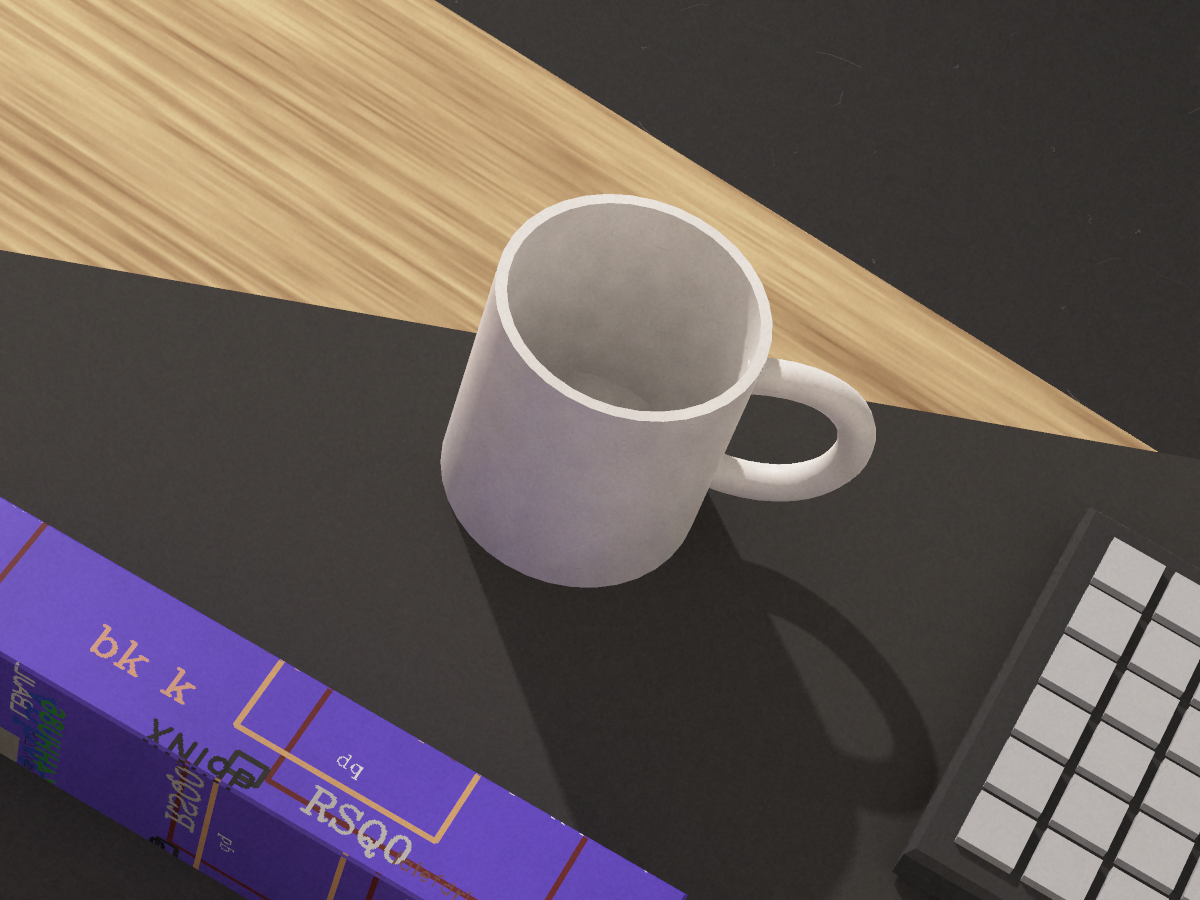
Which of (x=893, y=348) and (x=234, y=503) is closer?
(x=234, y=503)

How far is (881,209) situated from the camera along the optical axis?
6.094 feet

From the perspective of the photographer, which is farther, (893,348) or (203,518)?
(893,348)

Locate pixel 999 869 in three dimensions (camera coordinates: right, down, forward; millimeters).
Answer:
(101, 106, 730)

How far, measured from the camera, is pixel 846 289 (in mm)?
849

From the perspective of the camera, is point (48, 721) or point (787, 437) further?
point (787, 437)

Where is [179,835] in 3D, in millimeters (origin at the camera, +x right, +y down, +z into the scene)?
(-100, 91, 688)

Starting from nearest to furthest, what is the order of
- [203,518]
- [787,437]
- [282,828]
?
[282,828]
[203,518]
[787,437]

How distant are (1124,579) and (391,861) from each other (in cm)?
23.7

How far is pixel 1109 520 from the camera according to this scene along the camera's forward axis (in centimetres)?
80.2

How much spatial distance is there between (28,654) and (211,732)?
1.81 inches

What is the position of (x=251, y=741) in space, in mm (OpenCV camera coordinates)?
(-80, 67, 669)

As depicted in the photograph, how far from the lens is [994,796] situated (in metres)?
0.743

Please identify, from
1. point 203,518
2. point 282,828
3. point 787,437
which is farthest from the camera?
point 787,437

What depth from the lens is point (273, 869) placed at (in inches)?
26.69

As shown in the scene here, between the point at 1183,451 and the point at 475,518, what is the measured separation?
3.633 feet

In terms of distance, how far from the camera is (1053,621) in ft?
2.554

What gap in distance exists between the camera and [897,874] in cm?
73.7

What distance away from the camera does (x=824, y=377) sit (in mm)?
738

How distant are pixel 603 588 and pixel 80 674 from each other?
158mm

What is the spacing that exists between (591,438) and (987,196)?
1208 millimetres

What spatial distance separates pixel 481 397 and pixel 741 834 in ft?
0.423

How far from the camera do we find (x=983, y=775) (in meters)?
0.745
